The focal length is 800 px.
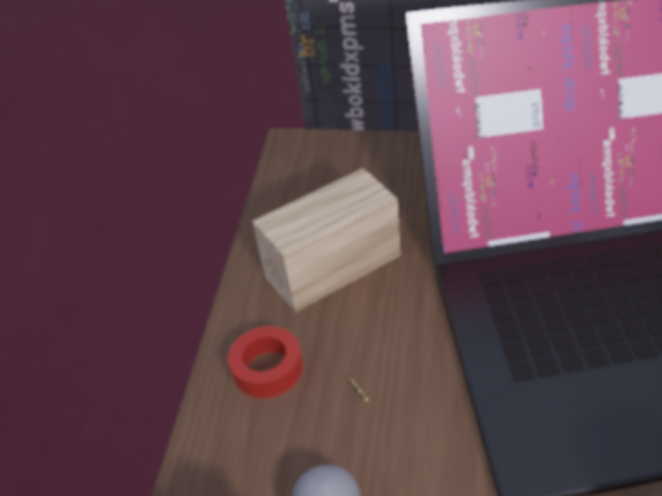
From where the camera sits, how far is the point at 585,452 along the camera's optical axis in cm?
51.9

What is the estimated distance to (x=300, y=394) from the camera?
0.594m

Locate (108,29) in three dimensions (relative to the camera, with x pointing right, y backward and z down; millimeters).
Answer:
(-693, -2664, -693)

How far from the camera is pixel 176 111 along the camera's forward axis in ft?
7.580

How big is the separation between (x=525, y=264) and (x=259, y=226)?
215 mm

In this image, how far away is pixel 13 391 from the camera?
5.503ft

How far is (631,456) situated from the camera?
0.513 meters

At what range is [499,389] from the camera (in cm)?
56.2

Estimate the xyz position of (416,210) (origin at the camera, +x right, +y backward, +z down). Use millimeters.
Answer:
(78, -721, -34)

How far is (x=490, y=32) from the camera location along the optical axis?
23.77 inches

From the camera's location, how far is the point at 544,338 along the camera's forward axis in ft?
1.929

